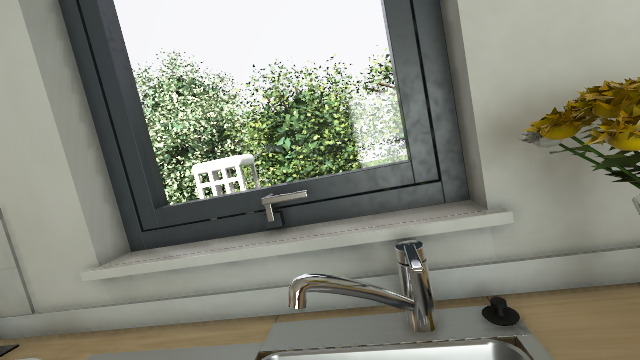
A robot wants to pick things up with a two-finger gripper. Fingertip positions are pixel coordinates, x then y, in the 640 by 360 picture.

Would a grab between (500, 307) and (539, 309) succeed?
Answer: No

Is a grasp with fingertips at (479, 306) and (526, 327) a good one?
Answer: No

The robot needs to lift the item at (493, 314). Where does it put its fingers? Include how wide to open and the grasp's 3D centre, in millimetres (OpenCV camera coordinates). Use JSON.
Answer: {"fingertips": [[476, 313], [525, 315]], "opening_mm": 66, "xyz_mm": [287, 214, 443]}

